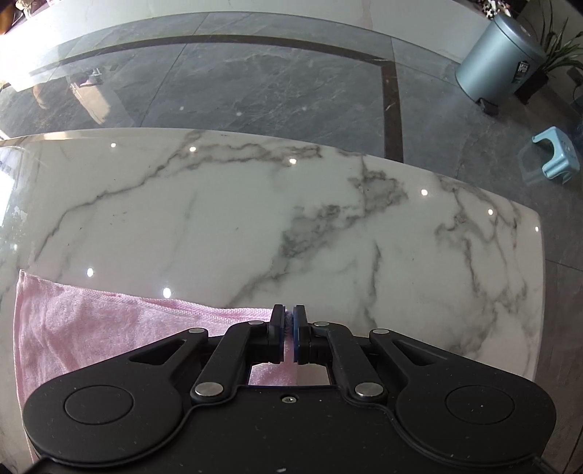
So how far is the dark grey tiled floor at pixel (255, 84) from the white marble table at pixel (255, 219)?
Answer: 71.3 cm.
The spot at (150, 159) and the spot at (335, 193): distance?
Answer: 18.9 cm.
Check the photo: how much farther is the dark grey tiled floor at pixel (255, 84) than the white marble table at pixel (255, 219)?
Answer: 51.4 cm.
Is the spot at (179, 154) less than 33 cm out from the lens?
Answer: Yes.
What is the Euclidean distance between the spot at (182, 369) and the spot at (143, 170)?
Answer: 23.6 cm.
